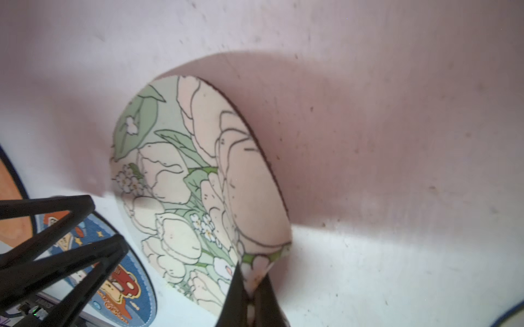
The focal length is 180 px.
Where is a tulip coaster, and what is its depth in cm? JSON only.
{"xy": [197, 192], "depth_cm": 12.5}
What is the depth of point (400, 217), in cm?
9.1
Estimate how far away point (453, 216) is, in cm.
8.3
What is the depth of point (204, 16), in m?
0.091
